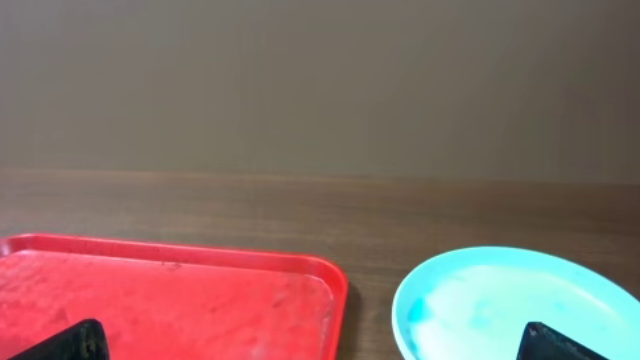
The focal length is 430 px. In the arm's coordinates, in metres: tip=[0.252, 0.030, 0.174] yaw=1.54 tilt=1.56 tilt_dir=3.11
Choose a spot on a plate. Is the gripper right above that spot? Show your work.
Plate: pixel (479, 290)
Spot straight below the gripper: below the image
Gap right in the image ≈ 0.138 m
Gap up in the image ≈ 0.231 m
Image right, in the arm's axes = (cos(yaw), sin(yaw)) = (cos(1.54), sin(1.54)) = (0.031, 1.000)
Image up, in the arm's axes = (-sin(yaw), cos(yaw)) = (-1.000, 0.031)
Move = gap right * image right + gap up * image up = 0.138 * (0.031, 1.000) + 0.231 * (-1.000, 0.031) = (-0.227, 0.145) m
Goal = tip + move = (0.252, 0.030) + (-0.227, 0.145) = (0.025, 0.175) m
Length of the move = sqrt((-0.227)^2 + 0.145^2) = 0.269 m
Lined up (within 0.02 m)? 0.269 >= 0.02, so no
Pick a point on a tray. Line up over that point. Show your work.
Tray: pixel (221, 317)
Spot straight below the gripper: below the image
Gap right in the image ≈ -0.089 m
Gap up in the image ≈ 0.216 m
Image right, in the arm's axes = (cos(yaw), sin(yaw)) = (cos(1.54), sin(1.54)) = (0.031, 1.000)
Image up, in the arm's axes = (-sin(yaw), cos(yaw)) = (-1.000, 0.031)
Move = gap right * image right + gap up * image up = -0.089 * (0.031, 1.000) + 0.216 * (-1.000, 0.031) = (-0.219, -0.082) m
Goal = tip + move = (0.252, 0.030) + (-0.219, -0.082) = (0.033, -0.052) m
Length of the move = sqrt((-0.219)^2 + (-0.082)^2) = 0.234 m
Lined up to begin with (within 0.02 m)? 0.234 >= 0.02, so no
